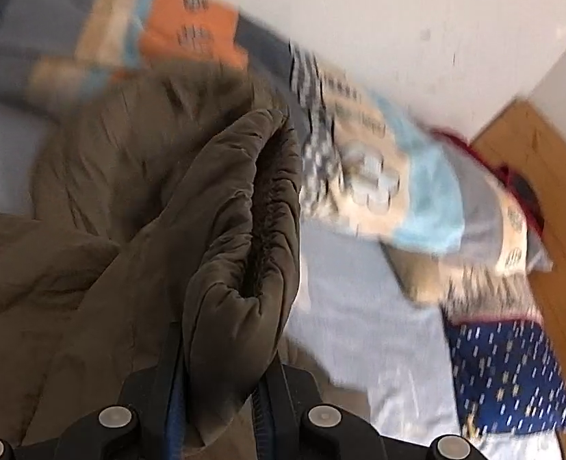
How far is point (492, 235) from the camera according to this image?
717mm

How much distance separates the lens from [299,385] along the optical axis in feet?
0.29

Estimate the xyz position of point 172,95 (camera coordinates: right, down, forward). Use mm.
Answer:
(-121, -152, 446)

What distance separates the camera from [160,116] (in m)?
0.46

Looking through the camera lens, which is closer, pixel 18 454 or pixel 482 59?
pixel 18 454

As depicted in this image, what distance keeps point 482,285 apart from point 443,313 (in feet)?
0.35

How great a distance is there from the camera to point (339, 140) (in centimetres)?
64.3

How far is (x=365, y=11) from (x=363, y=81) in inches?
7.69

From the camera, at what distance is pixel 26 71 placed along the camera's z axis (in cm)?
44.9

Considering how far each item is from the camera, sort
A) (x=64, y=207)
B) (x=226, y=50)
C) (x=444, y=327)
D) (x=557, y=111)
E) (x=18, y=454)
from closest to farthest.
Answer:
(x=18, y=454) → (x=64, y=207) → (x=226, y=50) → (x=444, y=327) → (x=557, y=111)

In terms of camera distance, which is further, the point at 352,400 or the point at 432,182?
the point at 432,182

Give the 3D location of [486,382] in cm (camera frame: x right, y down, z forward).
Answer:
(35.6, 25.5, 62.9)

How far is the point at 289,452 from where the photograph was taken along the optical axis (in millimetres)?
70

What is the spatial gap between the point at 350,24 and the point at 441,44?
26.5 cm

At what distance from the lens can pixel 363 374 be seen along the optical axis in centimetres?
52.5

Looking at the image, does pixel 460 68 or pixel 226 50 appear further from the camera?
pixel 460 68

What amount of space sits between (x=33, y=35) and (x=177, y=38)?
0.670 feet

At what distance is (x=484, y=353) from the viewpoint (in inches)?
26.23

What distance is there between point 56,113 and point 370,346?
545mm

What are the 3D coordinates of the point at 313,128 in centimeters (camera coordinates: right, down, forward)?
(4.8, -15.3, 62.8)

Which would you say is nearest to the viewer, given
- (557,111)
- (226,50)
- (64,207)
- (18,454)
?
(18,454)

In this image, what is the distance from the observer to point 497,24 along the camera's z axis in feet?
3.12

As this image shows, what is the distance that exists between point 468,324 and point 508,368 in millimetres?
116
